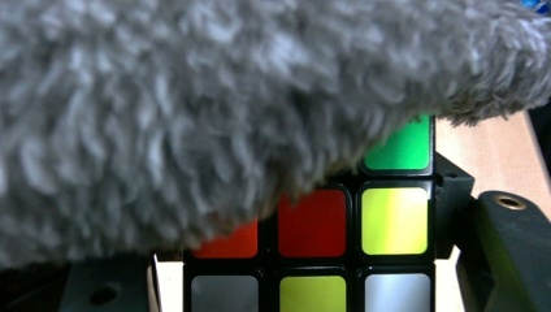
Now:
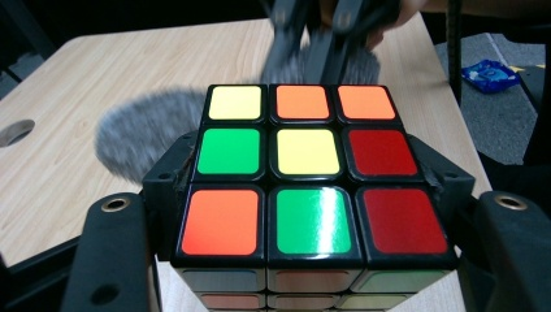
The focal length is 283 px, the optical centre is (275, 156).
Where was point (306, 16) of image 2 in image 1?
out of view
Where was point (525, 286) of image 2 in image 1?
on the gripper
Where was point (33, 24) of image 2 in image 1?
out of view
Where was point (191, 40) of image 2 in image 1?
out of view
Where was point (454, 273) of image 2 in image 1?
hidden
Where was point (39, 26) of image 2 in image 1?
out of view
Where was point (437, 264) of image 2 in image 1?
on the gripper
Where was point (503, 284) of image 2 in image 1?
on the gripper
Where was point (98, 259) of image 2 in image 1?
on the gripper
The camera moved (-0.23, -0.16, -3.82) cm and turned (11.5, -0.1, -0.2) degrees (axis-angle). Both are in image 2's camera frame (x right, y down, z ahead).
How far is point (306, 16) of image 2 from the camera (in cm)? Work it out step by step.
Match in image 1: out of view, so can't triangulate
Depth ≈ 14.1 cm
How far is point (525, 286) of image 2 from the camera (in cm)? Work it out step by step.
Match in image 1: it moves with the camera, so can't triangulate
Depth ≈ 4.5 cm
